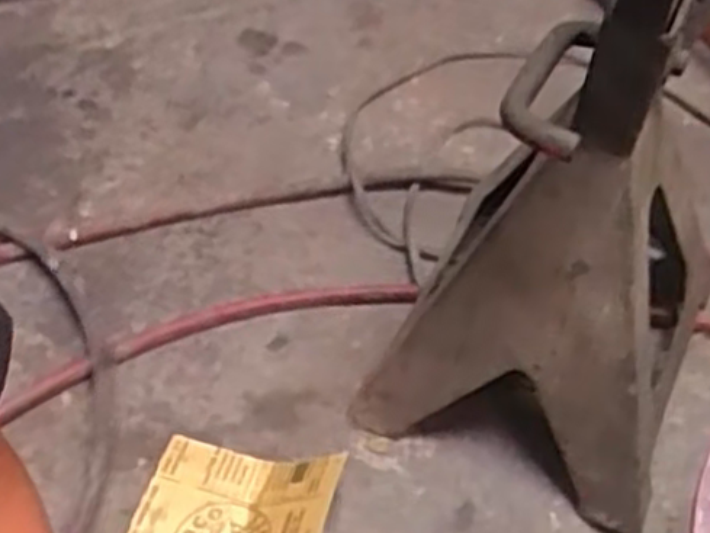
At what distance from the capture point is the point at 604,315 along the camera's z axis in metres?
0.607

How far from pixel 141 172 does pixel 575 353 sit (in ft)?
1.482

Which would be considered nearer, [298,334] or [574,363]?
[574,363]

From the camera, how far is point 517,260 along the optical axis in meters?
0.622

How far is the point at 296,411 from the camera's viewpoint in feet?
2.401

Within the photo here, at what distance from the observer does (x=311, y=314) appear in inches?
31.35

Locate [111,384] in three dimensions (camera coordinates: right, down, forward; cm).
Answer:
(-17.4, 8.4, 73.6)

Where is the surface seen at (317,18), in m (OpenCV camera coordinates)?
(-0.039, -0.258, 1.036)

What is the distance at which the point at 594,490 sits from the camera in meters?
0.666

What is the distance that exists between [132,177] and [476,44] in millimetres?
378

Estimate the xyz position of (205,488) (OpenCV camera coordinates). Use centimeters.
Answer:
(-10.0, 15.0, 69.0)

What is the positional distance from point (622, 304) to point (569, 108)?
0.405 ft

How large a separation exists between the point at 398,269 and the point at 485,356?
192 millimetres

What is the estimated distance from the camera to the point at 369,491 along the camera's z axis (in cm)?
69.2

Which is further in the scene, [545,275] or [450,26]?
[450,26]

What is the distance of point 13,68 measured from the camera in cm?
97.8

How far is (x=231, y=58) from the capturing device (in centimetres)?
101.7

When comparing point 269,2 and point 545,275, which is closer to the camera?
point 545,275

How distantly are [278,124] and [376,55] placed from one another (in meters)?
0.134

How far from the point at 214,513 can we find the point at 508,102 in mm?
339

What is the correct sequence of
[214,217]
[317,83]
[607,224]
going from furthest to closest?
[317,83] > [214,217] > [607,224]

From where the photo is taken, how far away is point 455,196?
2.902ft

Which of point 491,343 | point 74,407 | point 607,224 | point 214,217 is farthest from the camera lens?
point 214,217
